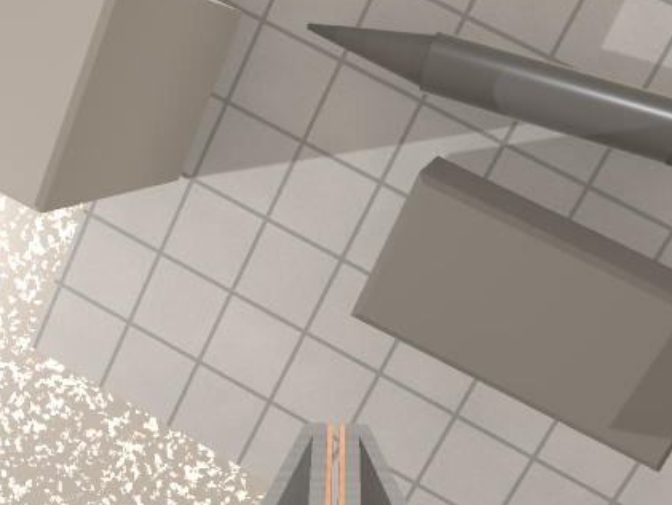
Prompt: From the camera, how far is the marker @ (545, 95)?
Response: 16.1 cm

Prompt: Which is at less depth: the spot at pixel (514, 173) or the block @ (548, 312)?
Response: the block @ (548, 312)

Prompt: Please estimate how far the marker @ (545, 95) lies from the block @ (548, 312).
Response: 4.9 cm

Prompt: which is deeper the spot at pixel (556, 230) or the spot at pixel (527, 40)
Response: the spot at pixel (527, 40)

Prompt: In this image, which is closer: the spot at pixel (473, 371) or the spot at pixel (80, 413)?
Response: the spot at pixel (473, 371)

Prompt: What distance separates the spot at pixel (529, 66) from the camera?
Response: 16.2 cm

